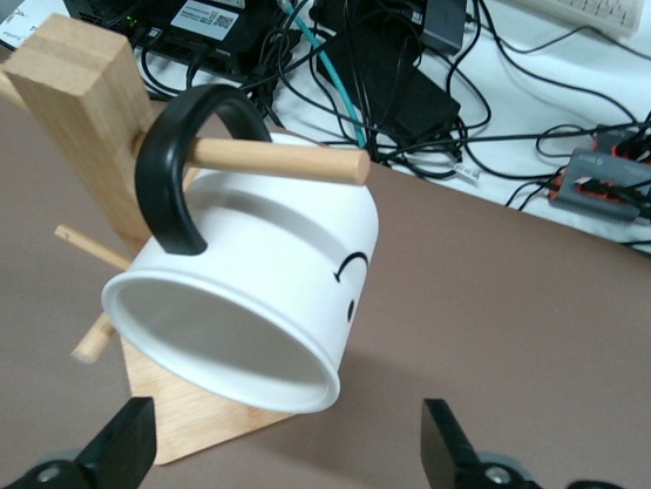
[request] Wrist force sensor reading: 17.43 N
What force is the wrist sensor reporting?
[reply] 17.43 N
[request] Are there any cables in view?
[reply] Yes, plenty of them.
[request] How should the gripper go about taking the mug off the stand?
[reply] Grip the mug gently and slide its handle outward along the peg until it clears the end.
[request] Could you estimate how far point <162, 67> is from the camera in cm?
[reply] about 58.6cm
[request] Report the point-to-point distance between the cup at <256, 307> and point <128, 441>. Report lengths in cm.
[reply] about 5.3cm
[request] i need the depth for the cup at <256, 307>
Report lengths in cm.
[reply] about 14.2cm
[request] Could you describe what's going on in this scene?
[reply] A white mug with a black handle hangs from a peg on a wooden stand, which rests on a brownish surface. Behind it is a white surface crowded with tangled cables and dark electronic devices. Two black gripper fingers show at the bottom edge of the view.
